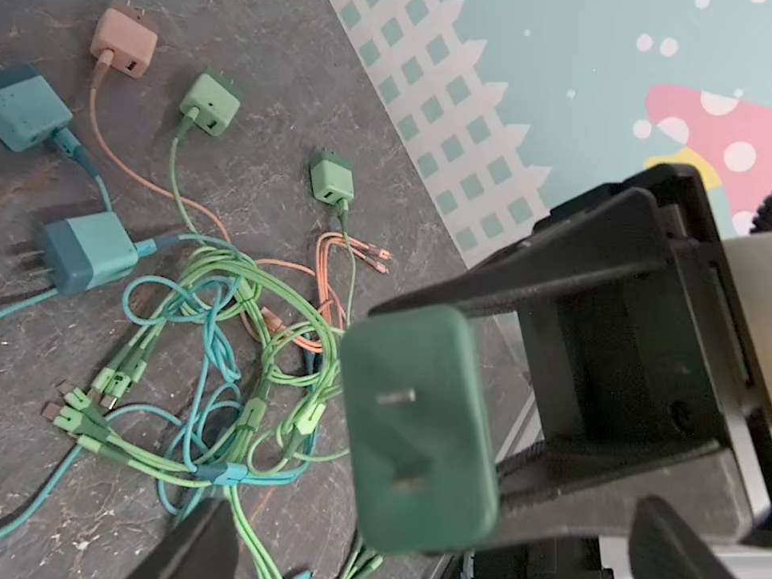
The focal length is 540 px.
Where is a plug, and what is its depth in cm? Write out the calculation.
Pixel: (122, 35)
Opposite edges: (112, 65), (138, 12)
Size in the image = sqrt((138 - 112)^2 + (65 - 12)^2) = 59 px
Physical size ≈ 4.9 cm
Depth = focal length * physical size / size in the image = 540 * 4.9 / 59 = 44.8 cm
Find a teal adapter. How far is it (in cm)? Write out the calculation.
Pixel: (90, 252)
Opposite edges: (88, 215), (110, 281)
Size in the image = sqrt((110 - 88)^2 + (281 - 215)^2) = 70 px
Physical size ≈ 4.4 cm
Depth = focal length * physical size / size in the image = 540 * 4.4 / 70 = 33.9 cm
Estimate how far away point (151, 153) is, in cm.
44.5
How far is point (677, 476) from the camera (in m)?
0.13
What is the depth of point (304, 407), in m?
0.44
